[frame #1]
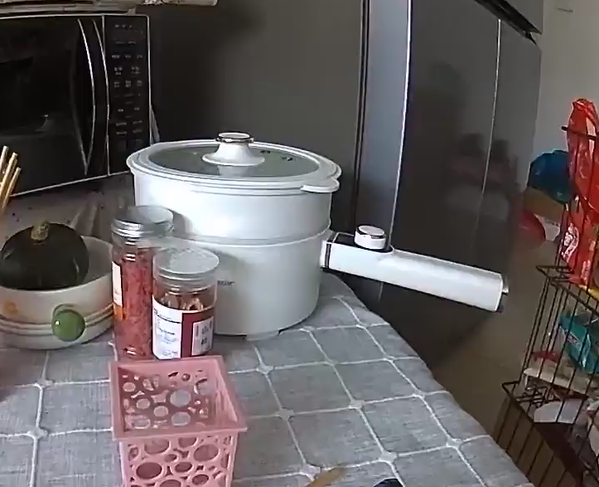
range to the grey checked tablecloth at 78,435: 365 millimeters
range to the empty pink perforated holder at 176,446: 265 millimeters
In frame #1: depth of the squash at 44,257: 473 millimeters
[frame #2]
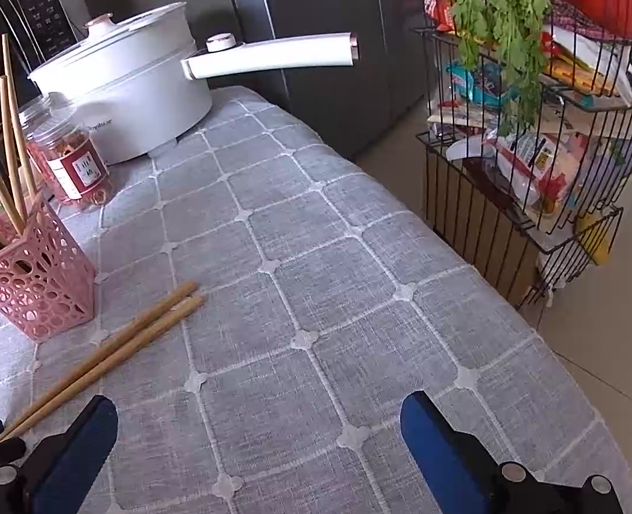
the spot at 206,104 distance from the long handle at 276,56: 134 millimeters
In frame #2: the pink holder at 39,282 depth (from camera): 204 millimeters
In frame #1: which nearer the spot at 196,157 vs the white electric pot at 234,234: the white electric pot at 234,234
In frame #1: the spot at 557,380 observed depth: 614 millimeters
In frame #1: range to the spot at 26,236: 484 millimeters
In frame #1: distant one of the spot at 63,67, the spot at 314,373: the spot at 63,67
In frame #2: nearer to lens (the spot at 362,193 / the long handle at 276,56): the spot at 362,193
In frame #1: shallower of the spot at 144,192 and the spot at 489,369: the spot at 144,192
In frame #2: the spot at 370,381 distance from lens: 190 millimeters
